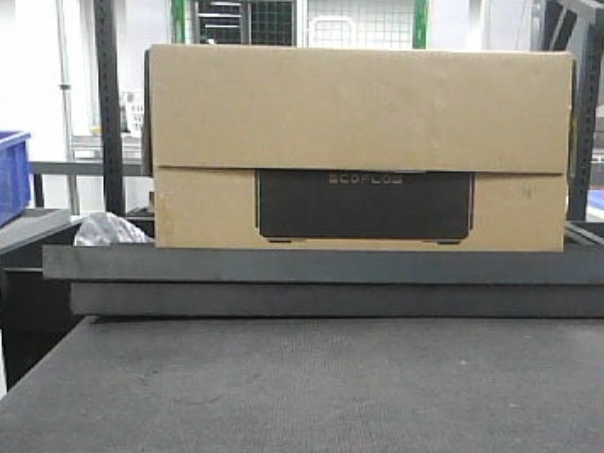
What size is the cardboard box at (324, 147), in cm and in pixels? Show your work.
Physical size ≈ 44.8 cm
Edge pixels: (154, 146), (568, 150)
Size in the image = √((568 − 154)² + (150 − 146)²) = 414 px
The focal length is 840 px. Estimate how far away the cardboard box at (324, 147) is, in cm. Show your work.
Depth = focal length × physical size / size in the image = 840 × 44.8 / 414 = 90.9 cm
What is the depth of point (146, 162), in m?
0.908
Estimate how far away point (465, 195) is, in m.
0.923
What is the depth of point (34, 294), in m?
1.250
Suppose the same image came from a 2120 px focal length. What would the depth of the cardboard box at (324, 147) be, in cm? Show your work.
Depth = focal length × physical size / size in the image = 2120 × 44.8 / 414 = 229.4 cm
